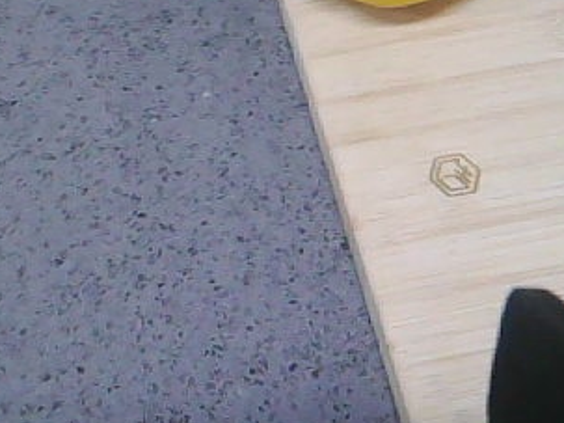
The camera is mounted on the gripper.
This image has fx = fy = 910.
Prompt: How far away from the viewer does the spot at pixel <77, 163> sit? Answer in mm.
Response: That's 346 millimetres.

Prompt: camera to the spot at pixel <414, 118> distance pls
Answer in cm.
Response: The depth is 33.4 centimetres.

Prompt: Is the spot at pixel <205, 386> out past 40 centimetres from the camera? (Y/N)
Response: N

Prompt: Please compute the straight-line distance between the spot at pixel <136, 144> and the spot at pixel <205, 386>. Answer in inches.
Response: I'd say 3.8 inches.

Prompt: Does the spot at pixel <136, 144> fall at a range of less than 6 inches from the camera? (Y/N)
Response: N

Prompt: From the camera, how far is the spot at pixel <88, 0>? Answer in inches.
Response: Estimated at 15.0 inches.

